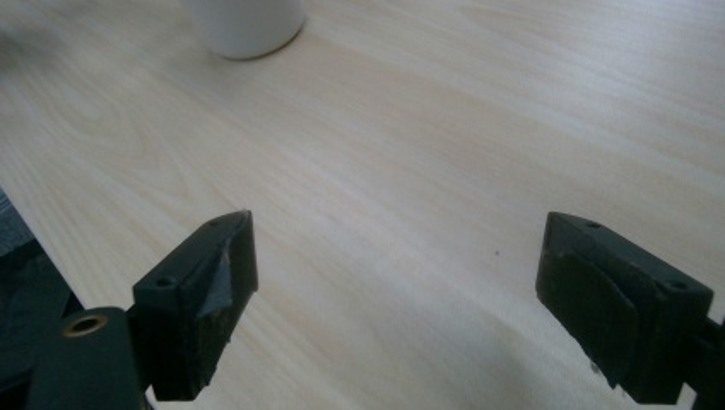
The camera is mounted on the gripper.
Tell me the distance from the camera to the surface at (69,284).
7 in.
Tell me the distance from the camera to the surface at (559,76).
7 in.
Tell me the distance from the camera to the surface at (356,178).
7 in.
Tell me the distance from the camera to the surface at (681,262).
5 in.
